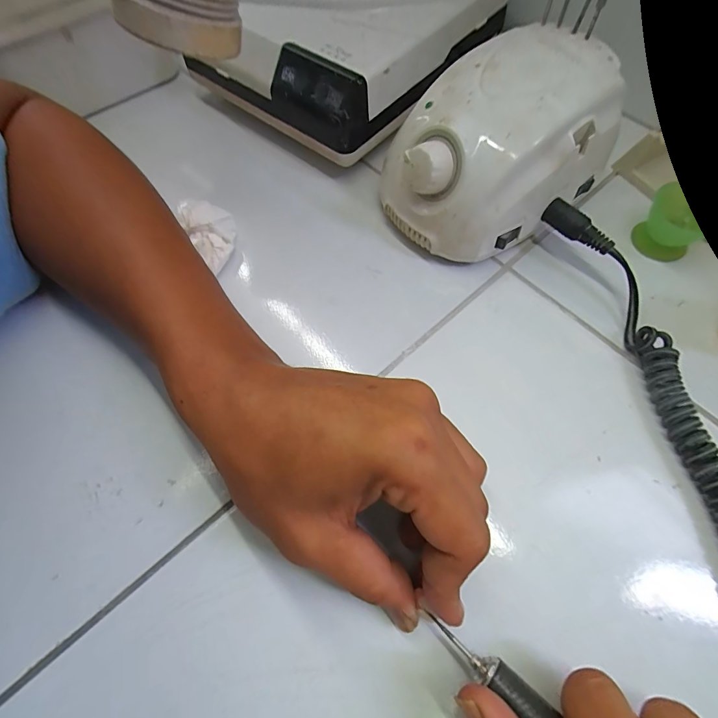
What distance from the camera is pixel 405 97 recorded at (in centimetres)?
27.9

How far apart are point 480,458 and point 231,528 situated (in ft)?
0.436

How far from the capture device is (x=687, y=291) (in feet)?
0.794

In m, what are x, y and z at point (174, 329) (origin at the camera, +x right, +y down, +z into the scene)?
(-0.087, -0.014, 0.174)

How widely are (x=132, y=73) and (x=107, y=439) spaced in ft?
1.113

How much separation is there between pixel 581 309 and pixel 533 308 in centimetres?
3.2

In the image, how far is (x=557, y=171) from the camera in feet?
0.714

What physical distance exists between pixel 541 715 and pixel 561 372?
0.524 feet

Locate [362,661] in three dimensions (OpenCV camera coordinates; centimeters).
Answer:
(0.2, 13.8, 17.0)

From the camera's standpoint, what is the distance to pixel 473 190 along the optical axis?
21.3 cm

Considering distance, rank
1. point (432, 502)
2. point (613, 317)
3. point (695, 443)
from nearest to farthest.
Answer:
point (432, 502) < point (695, 443) < point (613, 317)

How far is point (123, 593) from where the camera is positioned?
186 mm

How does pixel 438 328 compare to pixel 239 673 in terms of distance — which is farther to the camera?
pixel 438 328

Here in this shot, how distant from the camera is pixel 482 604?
0.585 feet

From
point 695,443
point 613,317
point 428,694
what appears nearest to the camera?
point 428,694

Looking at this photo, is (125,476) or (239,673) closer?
(239,673)

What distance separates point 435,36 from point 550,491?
31.0 centimetres

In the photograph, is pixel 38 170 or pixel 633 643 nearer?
pixel 633 643

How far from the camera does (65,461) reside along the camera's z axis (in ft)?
0.729

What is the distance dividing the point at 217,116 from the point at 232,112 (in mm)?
21

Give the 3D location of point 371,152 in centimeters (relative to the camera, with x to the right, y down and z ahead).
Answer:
(1.0, -16.4, 29.5)

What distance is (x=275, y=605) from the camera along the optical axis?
0.181 metres

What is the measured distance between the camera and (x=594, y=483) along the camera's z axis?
197 millimetres
